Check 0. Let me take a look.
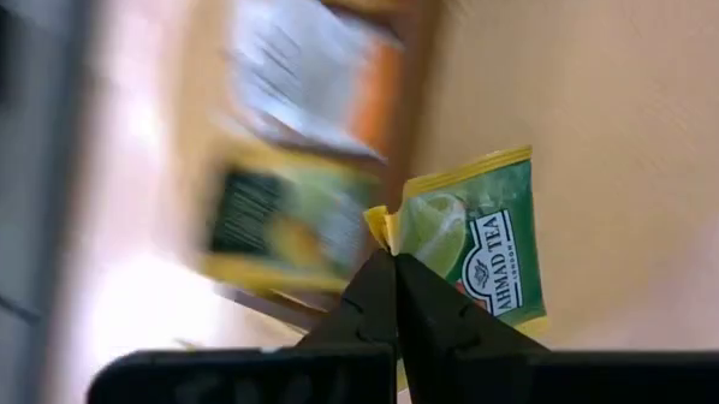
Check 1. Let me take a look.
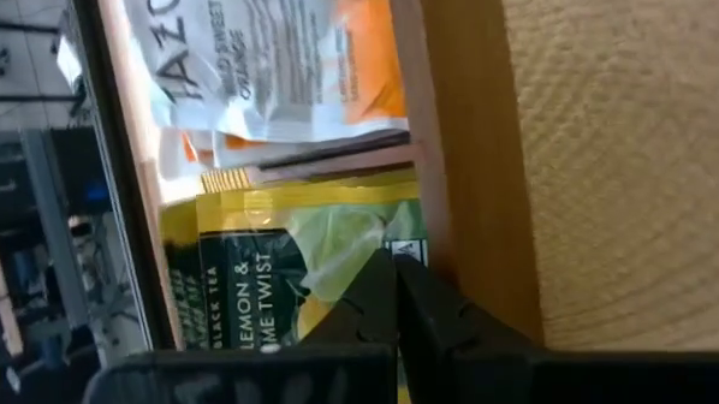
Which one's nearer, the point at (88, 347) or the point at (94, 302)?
point at (94, 302)
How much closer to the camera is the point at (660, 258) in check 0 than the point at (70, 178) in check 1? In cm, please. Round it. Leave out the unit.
185
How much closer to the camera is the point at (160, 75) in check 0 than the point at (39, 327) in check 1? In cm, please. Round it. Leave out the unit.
202
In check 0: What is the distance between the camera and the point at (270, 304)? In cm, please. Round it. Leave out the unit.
20
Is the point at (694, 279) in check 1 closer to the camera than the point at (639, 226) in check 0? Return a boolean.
true
